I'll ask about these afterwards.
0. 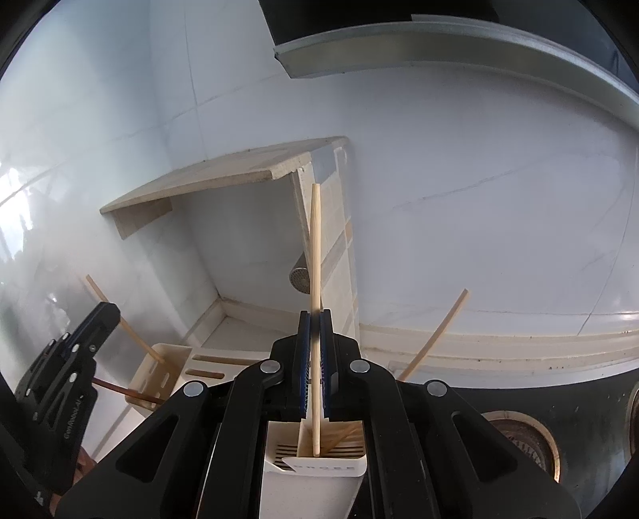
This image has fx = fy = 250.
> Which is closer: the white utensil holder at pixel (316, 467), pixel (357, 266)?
The white utensil holder at pixel (316, 467) is nearer the lens.
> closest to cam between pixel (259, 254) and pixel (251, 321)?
Pixel (259, 254) is the nearer one.
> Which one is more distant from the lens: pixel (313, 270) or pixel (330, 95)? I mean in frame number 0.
Pixel (330, 95) is further.
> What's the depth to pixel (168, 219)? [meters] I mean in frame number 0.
I'd estimate 0.344 m.
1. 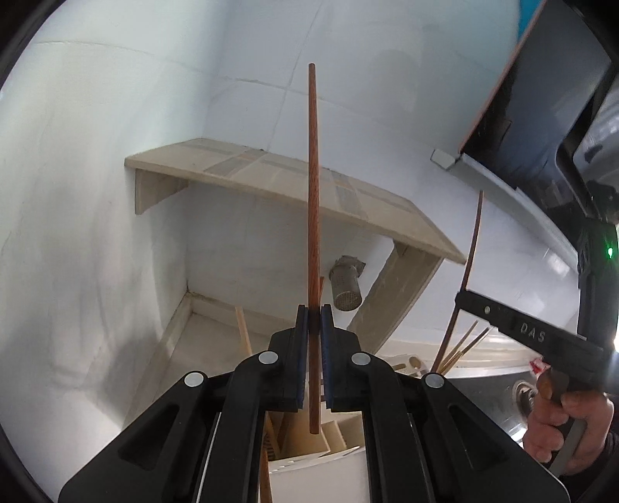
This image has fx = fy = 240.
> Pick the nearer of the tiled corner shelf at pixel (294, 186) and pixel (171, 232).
The tiled corner shelf at pixel (294, 186) is closer.
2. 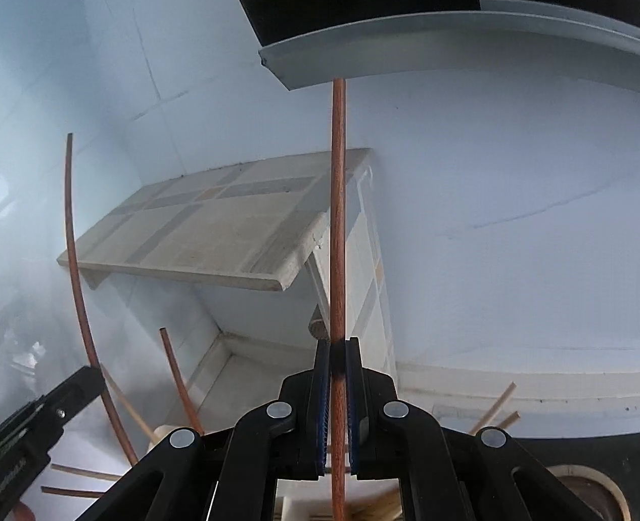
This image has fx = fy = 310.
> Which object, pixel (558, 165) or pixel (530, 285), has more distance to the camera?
Pixel (530, 285) sits farther back.
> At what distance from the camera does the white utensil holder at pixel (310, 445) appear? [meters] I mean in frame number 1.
Maybe 0.140 m.
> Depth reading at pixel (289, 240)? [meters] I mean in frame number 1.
Roughly 0.332 m from the viewpoint.
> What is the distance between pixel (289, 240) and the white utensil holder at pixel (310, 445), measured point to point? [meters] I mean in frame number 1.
Roughly 0.257 m in a straight line.
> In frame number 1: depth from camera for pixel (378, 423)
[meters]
It's about 0.049 m away.
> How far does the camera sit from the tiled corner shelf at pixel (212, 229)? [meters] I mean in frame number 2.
Around 0.168 m.
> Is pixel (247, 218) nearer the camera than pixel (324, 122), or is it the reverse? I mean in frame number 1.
The closer one is pixel (324, 122).
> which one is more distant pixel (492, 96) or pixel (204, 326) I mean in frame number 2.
Pixel (204, 326) is the farther one.
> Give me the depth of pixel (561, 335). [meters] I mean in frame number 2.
Around 0.248 m.
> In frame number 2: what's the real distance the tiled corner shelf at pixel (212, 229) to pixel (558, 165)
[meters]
The distance is about 0.231 m.
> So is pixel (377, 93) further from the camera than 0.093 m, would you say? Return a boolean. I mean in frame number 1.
True
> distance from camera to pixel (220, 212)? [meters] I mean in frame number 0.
I'd estimate 0.347 m.
